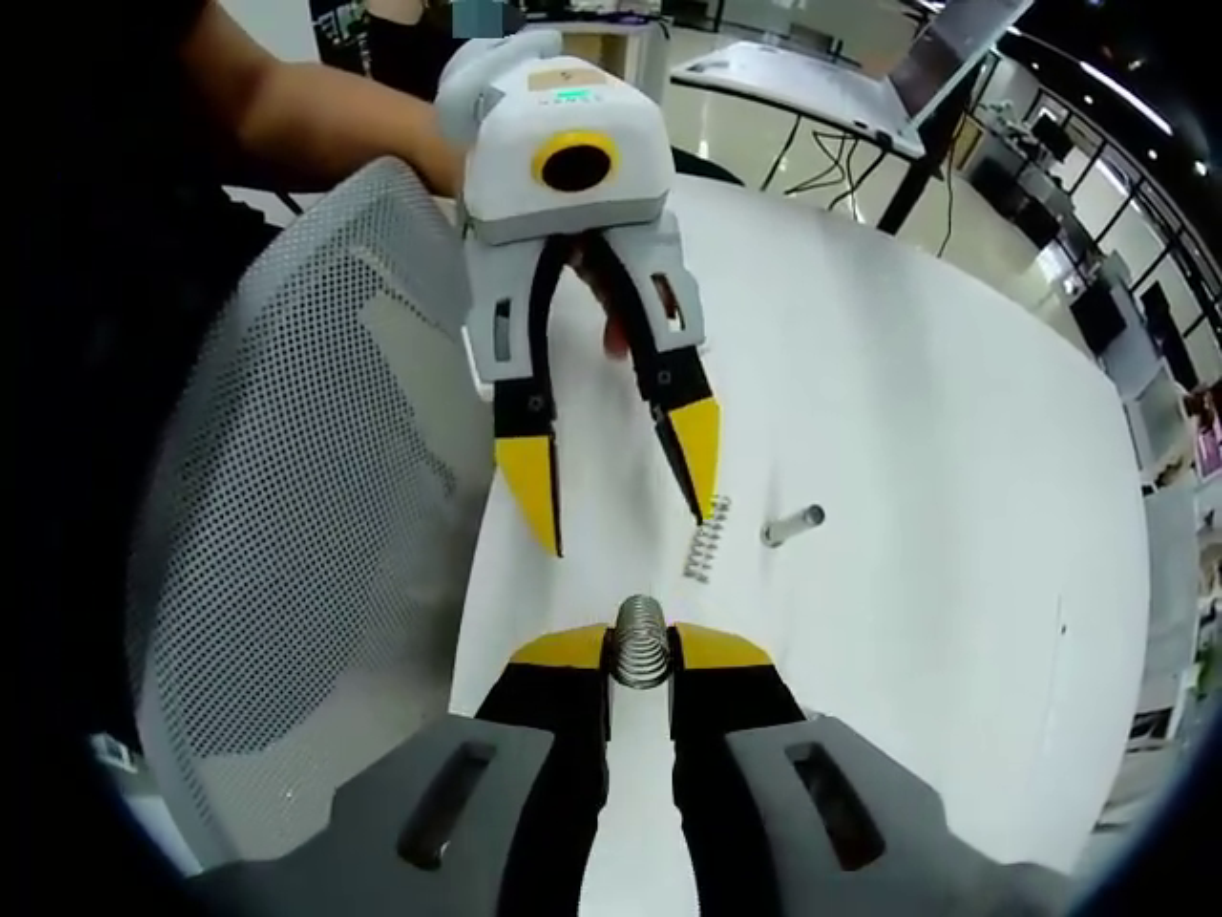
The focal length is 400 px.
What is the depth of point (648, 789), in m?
0.175
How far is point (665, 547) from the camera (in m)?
0.235
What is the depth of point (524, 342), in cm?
14.4
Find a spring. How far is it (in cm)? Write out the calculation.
Pixel: (697, 568)
Endpoints: (694, 578), (720, 494)
Apparent span = sqrt((720 - 694)^2 + (578 - 494)^2) = 88 px
Physical span ≈ 5.5 cm
Distance = focal length * physical span / apparent span = 400 * 5.5 / 88 = 25.0 cm
